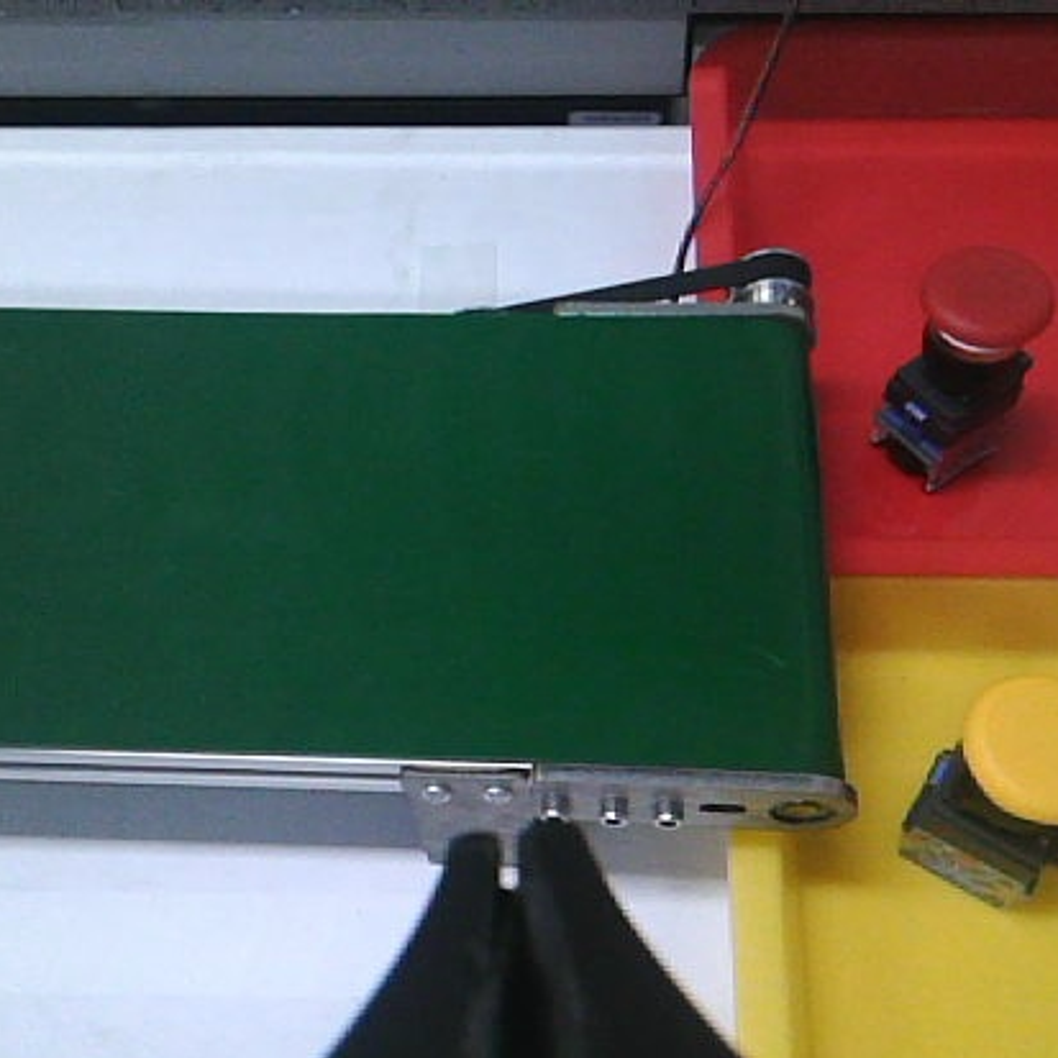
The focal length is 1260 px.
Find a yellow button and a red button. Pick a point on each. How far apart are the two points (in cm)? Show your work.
Yellow button: pixel (1043, 744), depth ≈ 30.3 cm
Red button: pixel (987, 295), depth ≈ 37.1 cm
Difference in the image plane ≈ 12.3 cm
Depth difference = 37.1 - 30.3 = 6.8 cm
Straight-line distance = √(difference in the image plane² + depth difference²) = √(12.3² + 6.8²) = 14.1 cm
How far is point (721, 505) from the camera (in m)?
0.352
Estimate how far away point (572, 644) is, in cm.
33.3
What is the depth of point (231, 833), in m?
0.386
